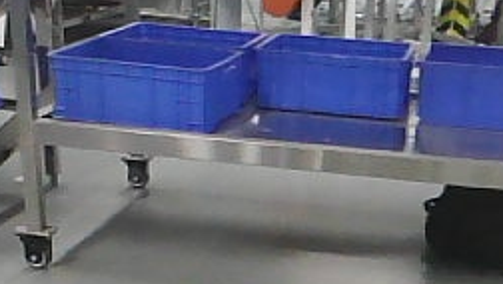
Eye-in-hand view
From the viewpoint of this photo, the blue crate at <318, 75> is 256 cm away.
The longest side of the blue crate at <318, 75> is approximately 39 cm.
